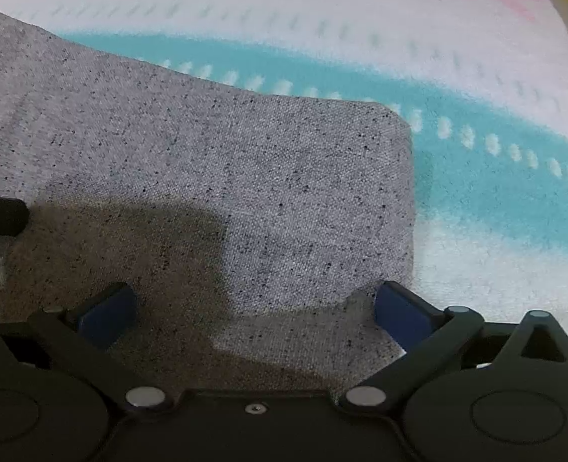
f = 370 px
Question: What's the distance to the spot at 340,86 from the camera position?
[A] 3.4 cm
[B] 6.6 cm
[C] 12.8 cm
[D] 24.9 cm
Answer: [D]

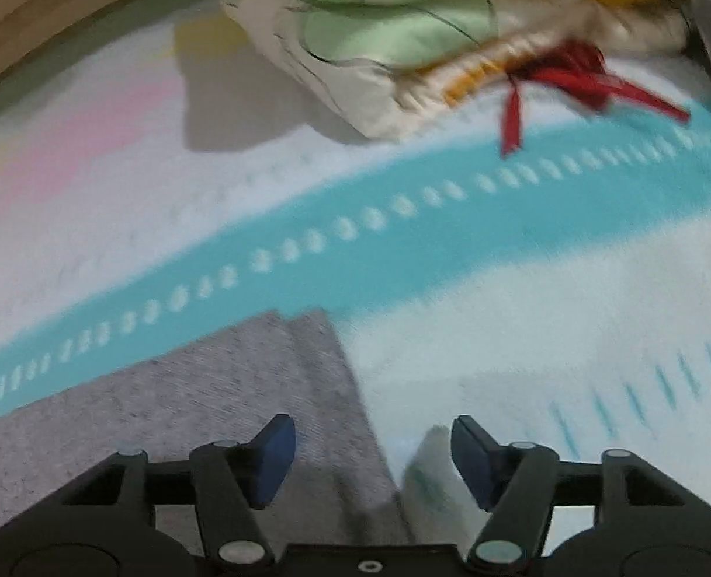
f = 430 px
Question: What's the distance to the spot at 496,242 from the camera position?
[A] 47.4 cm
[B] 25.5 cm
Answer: [B]

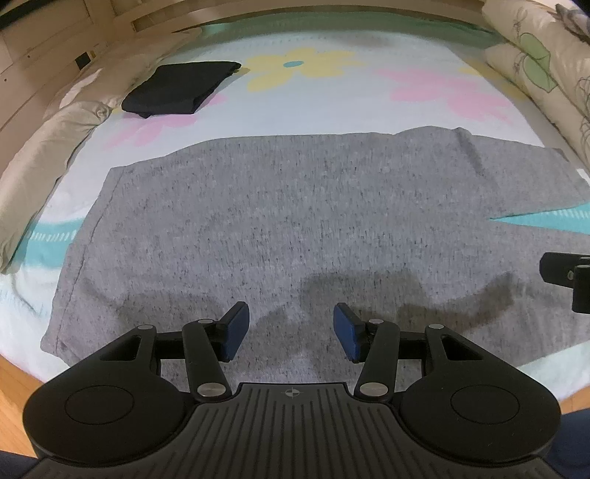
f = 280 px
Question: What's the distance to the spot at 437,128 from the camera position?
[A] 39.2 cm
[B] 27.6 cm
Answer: [A]

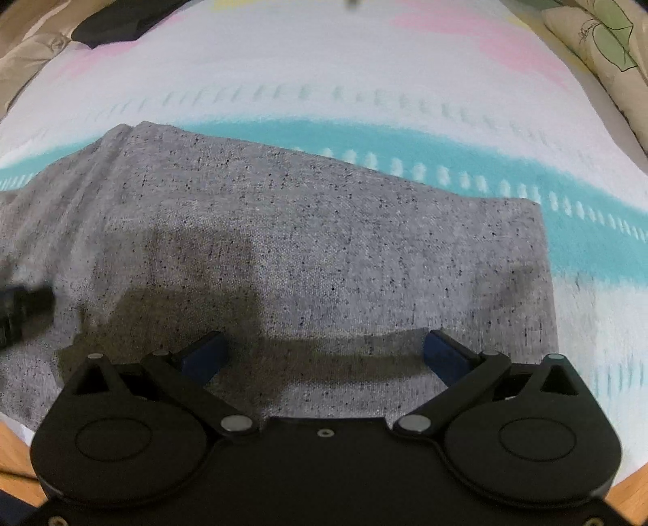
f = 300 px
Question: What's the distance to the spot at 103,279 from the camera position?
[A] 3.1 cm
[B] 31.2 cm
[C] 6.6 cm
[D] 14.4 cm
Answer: [D]

